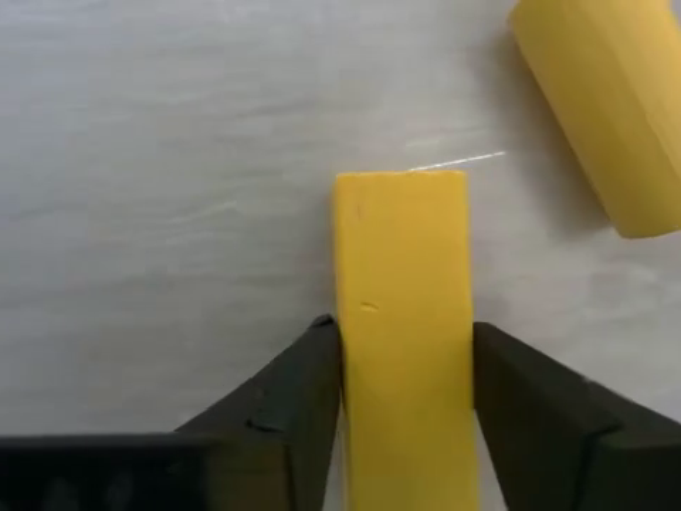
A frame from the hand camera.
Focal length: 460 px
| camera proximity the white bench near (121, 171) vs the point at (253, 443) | the point at (253, 443) |
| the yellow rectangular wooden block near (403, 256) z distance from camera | 9.6 cm |
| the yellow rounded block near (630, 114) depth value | 9.1 cm |
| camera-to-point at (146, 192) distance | 10.2 cm |
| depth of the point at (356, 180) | 9.6 cm |
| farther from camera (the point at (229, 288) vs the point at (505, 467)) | the point at (229, 288) |
